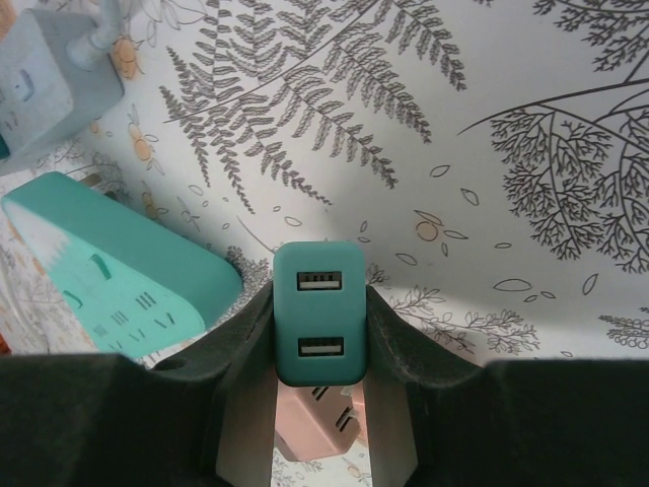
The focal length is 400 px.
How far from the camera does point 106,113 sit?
0.212 meters

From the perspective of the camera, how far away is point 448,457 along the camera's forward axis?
0.162ft

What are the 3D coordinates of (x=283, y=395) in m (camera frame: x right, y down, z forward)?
(-0.019, 0.069, 0.180)

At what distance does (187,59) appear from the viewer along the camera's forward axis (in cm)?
16.5

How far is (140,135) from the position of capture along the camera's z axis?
0.205 metres

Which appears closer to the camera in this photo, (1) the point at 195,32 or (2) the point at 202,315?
(1) the point at 195,32

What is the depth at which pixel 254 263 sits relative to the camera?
0.642ft

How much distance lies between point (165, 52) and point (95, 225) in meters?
0.091

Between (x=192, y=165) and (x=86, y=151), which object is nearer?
(x=192, y=165)

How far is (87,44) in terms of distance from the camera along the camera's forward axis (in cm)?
16.9

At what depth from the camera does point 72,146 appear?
0.816ft

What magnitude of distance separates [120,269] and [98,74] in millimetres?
90

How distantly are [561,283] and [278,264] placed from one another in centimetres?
8.5

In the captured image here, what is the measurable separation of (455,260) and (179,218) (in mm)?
148

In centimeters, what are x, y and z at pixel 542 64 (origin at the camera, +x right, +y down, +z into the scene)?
(5.4, -4.5, 9.9)

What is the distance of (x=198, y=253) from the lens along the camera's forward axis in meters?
0.198

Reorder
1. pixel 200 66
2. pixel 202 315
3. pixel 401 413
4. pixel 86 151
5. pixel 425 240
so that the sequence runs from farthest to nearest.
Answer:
1. pixel 86 151
2. pixel 202 315
3. pixel 200 66
4. pixel 425 240
5. pixel 401 413

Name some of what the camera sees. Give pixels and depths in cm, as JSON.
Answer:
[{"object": "teal two-port USB plug", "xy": [319, 309], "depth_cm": 11.7}, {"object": "pink plug", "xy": [314, 424], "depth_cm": 17.6}, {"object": "teal triangular socket", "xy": [112, 279], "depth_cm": 20.2}]
